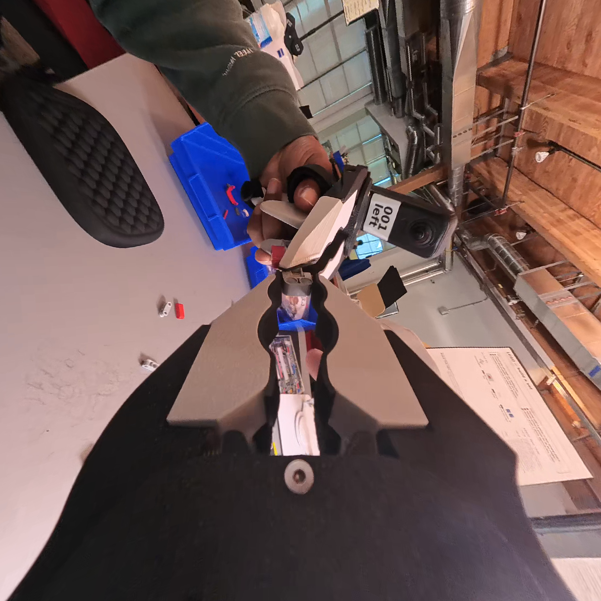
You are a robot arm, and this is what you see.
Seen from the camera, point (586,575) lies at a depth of 158 centimetres.
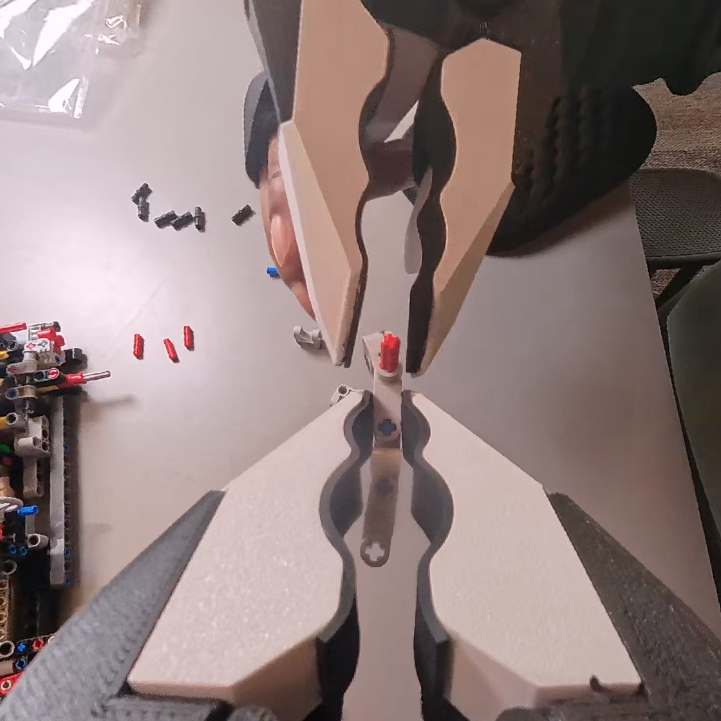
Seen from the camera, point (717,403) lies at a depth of 28 centimetres.
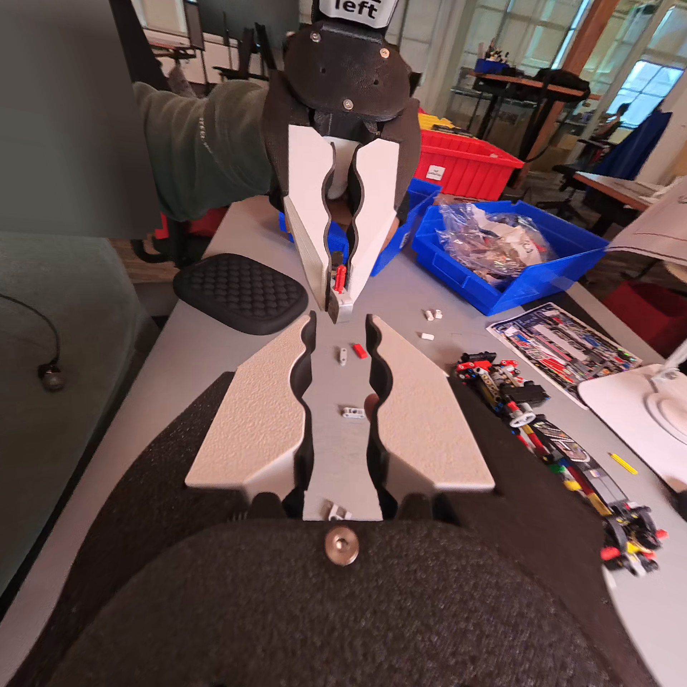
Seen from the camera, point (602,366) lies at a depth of 43 centimetres.
